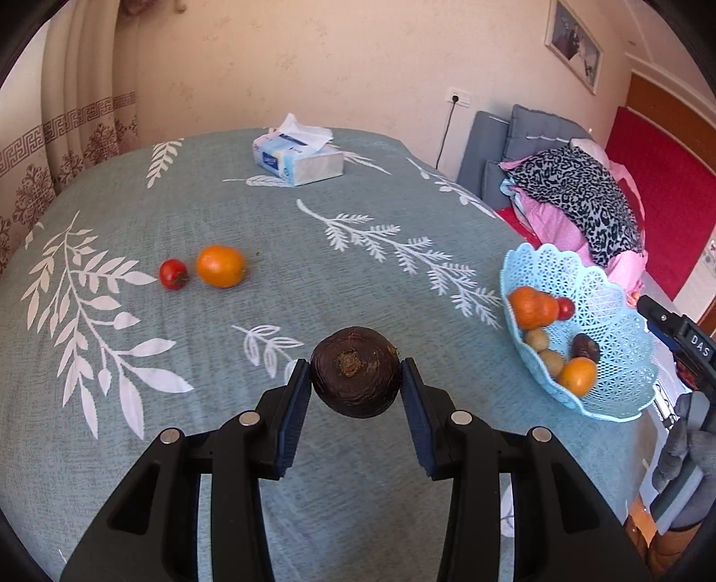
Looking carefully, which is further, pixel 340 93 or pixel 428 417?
pixel 340 93

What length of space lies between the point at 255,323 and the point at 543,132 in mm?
1932

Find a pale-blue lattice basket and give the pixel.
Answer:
(627, 358)

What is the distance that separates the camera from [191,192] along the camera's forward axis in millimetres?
315

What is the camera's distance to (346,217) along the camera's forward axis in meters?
0.32

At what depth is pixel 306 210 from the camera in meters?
0.32

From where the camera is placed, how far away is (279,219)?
0.30 metres

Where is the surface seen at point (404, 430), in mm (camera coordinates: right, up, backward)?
(32, -85, -159)

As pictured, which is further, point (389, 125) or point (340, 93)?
point (389, 125)

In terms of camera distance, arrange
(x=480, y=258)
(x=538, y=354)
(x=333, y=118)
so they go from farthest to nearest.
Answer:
1. (x=333, y=118)
2. (x=480, y=258)
3. (x=538, y=354)

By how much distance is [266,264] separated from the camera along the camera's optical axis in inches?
9.68

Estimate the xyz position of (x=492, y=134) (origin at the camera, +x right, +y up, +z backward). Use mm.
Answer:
(830, 976, -1309)

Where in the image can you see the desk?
[224,215]

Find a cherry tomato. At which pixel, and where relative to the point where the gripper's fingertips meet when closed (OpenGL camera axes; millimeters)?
(173, 273), offset (-152, 53, -66)

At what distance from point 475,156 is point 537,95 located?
86.5cm

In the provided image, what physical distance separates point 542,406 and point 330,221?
28.6cm

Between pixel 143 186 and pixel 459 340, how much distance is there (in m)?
0.48

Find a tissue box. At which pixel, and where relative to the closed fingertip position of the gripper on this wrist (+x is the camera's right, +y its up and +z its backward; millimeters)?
(298, 155), offset (-76, 224, -201)

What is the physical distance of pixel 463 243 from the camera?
329 millimetres

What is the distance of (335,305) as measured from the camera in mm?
225

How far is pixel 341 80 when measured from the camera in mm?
946
